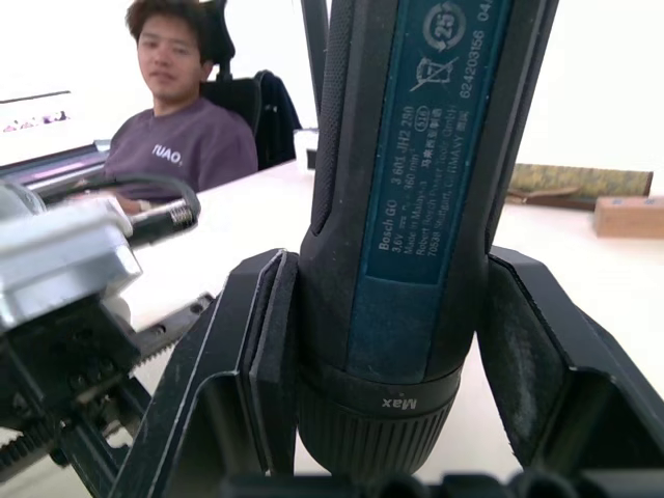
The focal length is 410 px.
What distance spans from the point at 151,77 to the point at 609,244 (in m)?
0.907

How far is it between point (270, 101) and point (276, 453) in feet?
3.292

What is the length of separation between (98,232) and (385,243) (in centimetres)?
8.4

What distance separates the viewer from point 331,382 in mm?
81

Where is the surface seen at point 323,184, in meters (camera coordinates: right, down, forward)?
(-0.002, -0.010, 0.069)

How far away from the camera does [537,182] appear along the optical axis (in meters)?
0.469

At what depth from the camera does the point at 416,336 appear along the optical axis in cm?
7.4

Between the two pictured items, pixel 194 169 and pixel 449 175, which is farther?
pixel 194 169

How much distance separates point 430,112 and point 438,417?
2.45 inches

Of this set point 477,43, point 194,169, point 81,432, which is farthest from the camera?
point 194,169

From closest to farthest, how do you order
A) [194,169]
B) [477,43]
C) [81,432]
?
[477,43] < [81,432] < [194,169]

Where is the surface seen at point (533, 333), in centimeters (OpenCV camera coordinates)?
(3.1, 1.4, 6.3)

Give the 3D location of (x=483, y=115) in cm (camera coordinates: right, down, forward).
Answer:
(2.3, -1.9, 6.1)

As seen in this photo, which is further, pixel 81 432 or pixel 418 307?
pixel 81 432

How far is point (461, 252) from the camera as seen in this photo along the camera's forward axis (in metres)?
0.069

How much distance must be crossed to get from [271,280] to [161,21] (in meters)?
0.973

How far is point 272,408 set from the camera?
0.059m

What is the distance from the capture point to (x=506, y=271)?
0.242 feet

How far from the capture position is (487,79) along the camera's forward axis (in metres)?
0.059

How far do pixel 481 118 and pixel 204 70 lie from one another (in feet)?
3.239

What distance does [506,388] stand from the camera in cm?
7.1

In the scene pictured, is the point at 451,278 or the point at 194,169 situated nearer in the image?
the point at 451,278

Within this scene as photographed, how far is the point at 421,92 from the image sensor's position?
0.060m
